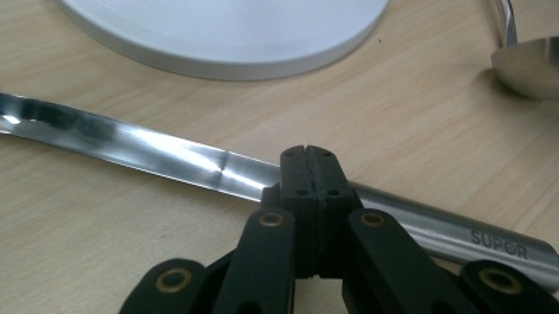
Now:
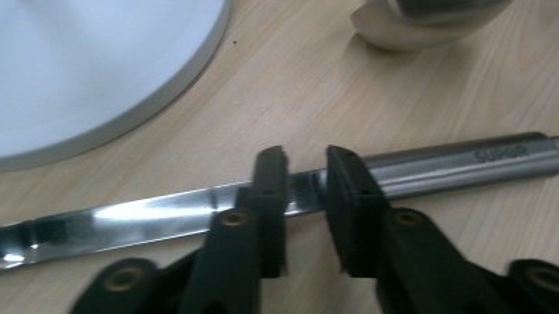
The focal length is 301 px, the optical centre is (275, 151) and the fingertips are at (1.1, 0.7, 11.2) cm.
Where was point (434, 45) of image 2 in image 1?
[558, 99]
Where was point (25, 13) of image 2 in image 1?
out of view
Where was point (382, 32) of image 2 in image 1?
[524, 72]
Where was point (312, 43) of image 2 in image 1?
[445, 65]
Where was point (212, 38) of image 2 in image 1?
[366, 31]
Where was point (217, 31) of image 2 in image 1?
[370, 27]
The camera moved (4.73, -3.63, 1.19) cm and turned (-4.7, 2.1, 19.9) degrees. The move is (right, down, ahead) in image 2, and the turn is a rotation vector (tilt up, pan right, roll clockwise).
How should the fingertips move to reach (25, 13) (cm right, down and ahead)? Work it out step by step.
Same point in image 1: out of view, so can't triangulate
Depth: about 14.1 cm
Right of the camera = (x - centre x) * depth / focal length = (25 - 275) * 14.1 / 301 = -11.7 cm
Down from the camera = (y - centre y) * depth / focal length = (13 - 151) * 14.1 / 301 = -6.5 cm
Offset = (right, down, depth) - fingertips = (-11.7, -6.5, 14.1) - (1.1, 0.7, 11.2) = (-12.8, -7.2, 2.9) cm
If I closed now, would that point be between the fingertips? no
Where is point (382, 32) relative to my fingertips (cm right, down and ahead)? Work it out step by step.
Same point in image 1: (524, 72)
Lens distortion: small
With the camera's turn undone = (524, 72) rotated by (4.7, -2.1, -19.9) degrees = (469, -32)
Parallax in x = 469 - 382 = 87 px
Pixels from centre = 469 - 275 = 194 px
Depth = (focal length * move right - pixels from centre * move ahead) / parallax = (301 * 4.73 - 194 * 1.19) / 87 = (1423.73 - 230.86) / 87 = 1192.87 / 87 = 13.7 cm
Right of the camera = (x - centre x) * depth / focal length = (382 - 275) * 13.7 / 301 = 4.9 cm
Down from the camera = (y - centre y) * depth / focal length = (32 - 151) * 13.7 / 301 = -5.4 cm
Offset = (right, down, depth) - fingertips = (4.9, -5.4, 13.7) - (1.1, 0.7, 11.2) = (3.8, -6.1, 2.5) cm
If I closed now, would that point be between the fingertips? no
